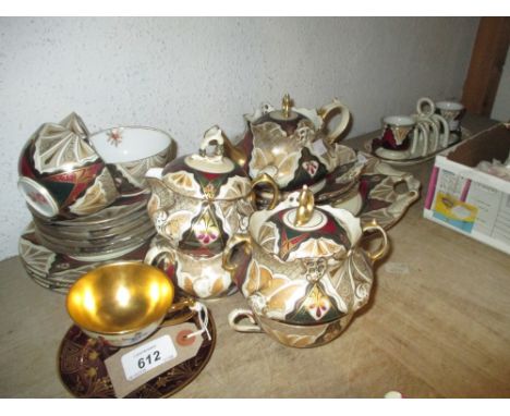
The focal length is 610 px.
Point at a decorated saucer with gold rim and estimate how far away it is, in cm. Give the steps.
Location: (97, 378)
Endpoints: (58, 368), (206, 364)
Size in the image = √((206 − 58)² + (368 − 364)²) = 148 px
Physical size ≈ 12.5 cm
Distance = focal length × physical size ÷ size in the image = 610 × 12.5 ÷ 148 = 51.5 cm
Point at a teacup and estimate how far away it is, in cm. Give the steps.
Location: (124, 303)
Endpoints: (65, 303), (193, 302)
Size in the image = √((193 − 65)² + (303 − 302)²) = 128 px
Physical size ≈ 11.4 cm
Distance = focal length × physical size ÷ size in the image = 610 × 11.4 ÷ 128 = 54.3 cm
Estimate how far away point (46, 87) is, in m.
0.619
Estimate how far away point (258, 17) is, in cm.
73.6
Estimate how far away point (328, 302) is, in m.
0.491
